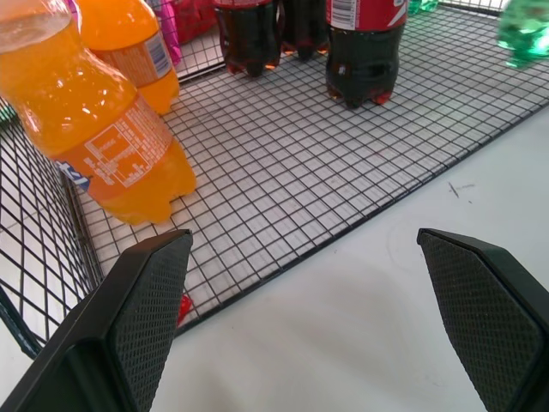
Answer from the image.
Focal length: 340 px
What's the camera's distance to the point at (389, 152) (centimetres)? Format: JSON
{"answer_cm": 25.1}
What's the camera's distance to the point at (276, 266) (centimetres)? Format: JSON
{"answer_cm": 19.3}
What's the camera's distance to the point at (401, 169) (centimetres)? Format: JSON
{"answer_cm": 23.6}
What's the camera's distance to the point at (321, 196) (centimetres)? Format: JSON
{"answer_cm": 22.6}
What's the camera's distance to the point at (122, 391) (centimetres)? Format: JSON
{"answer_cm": 6.2}
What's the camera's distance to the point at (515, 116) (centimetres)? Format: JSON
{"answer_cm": 26.5}
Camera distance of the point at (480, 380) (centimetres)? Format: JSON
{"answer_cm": 7.5}
